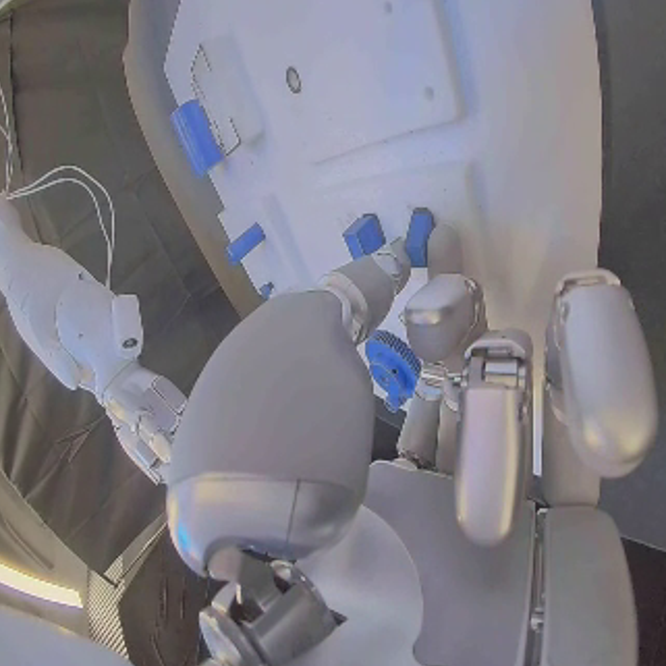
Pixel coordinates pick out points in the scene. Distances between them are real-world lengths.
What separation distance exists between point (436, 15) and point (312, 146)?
0.317 feet

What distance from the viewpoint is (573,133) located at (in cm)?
6.1

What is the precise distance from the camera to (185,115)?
229mm

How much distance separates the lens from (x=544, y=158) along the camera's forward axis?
0.240 feet

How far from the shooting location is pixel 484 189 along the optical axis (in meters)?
0.098

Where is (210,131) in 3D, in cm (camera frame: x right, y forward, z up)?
(-13.0, 24.4, 15.7)

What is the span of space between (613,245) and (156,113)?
607 millimetres

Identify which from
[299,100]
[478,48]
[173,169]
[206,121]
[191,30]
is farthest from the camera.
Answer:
[173,169]

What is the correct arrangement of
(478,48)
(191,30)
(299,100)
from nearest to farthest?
(478,48), (299,100), (191,30)

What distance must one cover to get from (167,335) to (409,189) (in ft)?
4.030

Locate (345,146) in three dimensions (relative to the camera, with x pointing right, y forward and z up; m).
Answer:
(0.004, 0.133, 0.077)

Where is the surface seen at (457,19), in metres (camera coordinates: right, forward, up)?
(0.040, 0.067, 0.088)

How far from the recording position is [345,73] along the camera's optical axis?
10.7 centimetres

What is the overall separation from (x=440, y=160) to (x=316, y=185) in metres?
0.098

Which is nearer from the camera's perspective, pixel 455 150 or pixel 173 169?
pixel 455 150

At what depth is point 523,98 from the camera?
0.067m

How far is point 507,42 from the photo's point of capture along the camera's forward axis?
0.060 meters

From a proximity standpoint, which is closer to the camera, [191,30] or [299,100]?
[299,100]

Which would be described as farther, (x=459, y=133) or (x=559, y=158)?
(x=459, y=133)

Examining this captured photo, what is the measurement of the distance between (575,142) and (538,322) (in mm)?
73

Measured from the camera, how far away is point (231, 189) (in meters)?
0.298

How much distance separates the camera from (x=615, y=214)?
64mm

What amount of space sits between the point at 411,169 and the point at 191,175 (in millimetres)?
430
